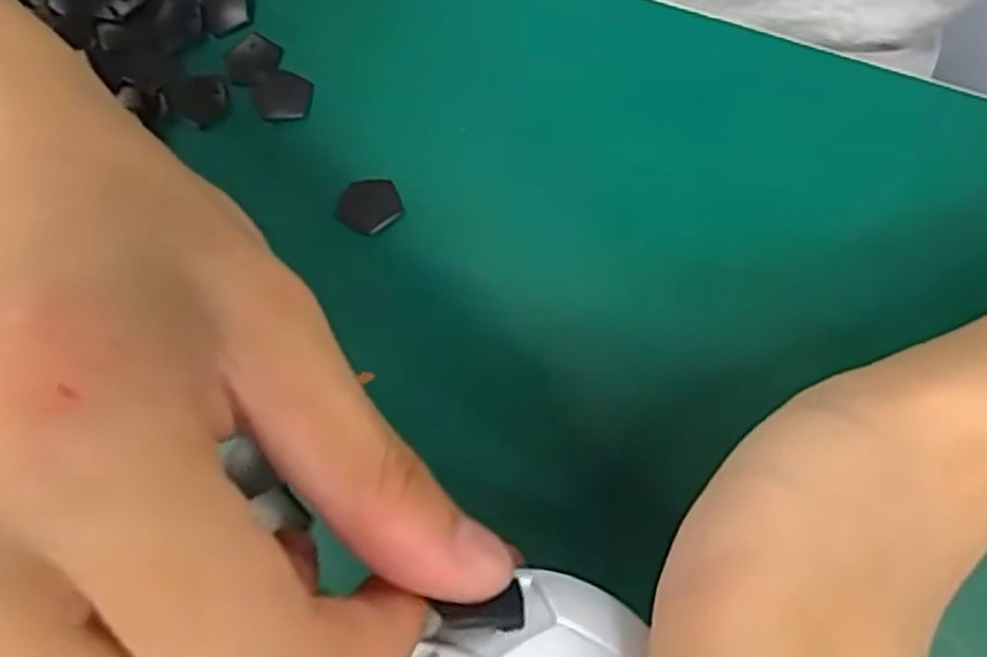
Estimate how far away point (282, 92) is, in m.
0.269
